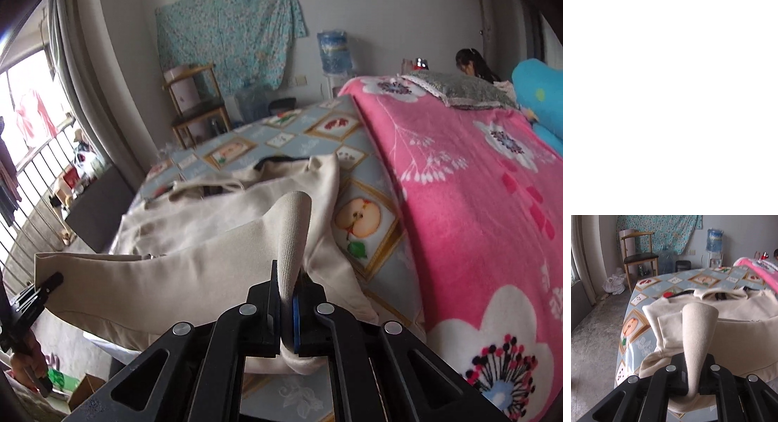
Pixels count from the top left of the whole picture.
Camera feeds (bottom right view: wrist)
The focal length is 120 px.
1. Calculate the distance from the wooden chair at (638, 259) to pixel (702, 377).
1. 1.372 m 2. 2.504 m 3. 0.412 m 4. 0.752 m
1
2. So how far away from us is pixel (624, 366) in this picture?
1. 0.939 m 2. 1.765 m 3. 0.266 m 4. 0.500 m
3
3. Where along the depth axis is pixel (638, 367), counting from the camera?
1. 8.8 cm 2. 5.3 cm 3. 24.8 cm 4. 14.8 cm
3
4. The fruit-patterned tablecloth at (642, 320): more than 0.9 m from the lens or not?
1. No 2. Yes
1
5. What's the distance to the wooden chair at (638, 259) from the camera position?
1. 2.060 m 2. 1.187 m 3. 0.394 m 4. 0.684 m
2
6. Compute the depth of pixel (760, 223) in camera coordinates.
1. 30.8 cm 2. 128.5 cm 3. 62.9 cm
2
